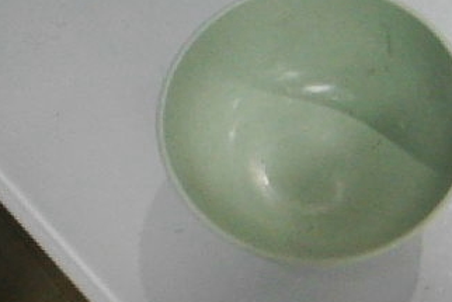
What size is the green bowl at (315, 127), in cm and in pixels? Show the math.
Actual size: about 12.6 cm
Edges: (213, 19), (419, 225)
Size in pixels = sqrt((419 - 213)^2 + (225 - 19)^2) = 291 px
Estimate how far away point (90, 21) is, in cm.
37.7
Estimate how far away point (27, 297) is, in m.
1.11
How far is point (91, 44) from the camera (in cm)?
37.2
